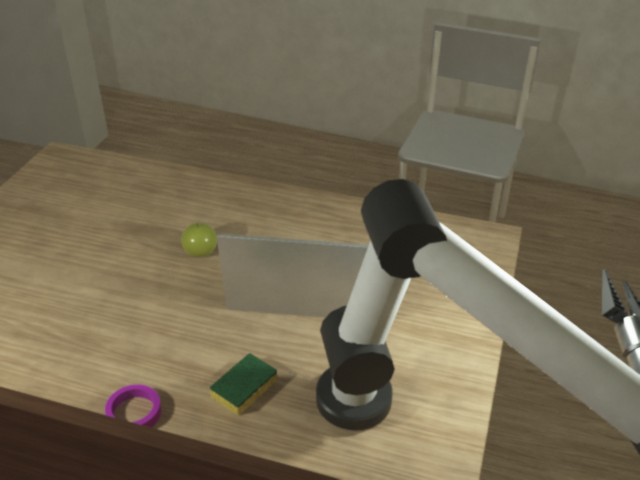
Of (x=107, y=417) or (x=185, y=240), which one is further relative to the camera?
(x=185, y=240)

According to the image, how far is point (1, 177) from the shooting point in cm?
368.7

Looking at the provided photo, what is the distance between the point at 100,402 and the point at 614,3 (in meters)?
2.664

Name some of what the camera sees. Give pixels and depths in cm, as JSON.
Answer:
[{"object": "laptop", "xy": [288, 274], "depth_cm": 152.7}]

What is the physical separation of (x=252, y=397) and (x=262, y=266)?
26.1 centimetres

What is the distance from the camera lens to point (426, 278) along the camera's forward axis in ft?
3.840

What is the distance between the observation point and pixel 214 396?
142.7cm

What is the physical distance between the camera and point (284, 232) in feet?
6.022

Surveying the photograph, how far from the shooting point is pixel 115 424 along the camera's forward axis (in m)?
0.773

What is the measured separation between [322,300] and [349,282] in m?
0.081

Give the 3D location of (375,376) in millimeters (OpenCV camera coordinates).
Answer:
(96, 235, 1313)

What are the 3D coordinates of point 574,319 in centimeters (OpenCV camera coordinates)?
(98.3, 30.7, 294.5)

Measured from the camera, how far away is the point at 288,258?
1.495 metres

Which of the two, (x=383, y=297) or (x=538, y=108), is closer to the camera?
(x=383, y=297)

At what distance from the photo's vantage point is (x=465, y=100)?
11.894ft

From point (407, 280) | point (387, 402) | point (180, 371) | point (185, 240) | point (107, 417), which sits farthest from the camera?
point (185, 240)

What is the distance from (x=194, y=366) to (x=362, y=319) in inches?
16.36

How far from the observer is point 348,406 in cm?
138.1
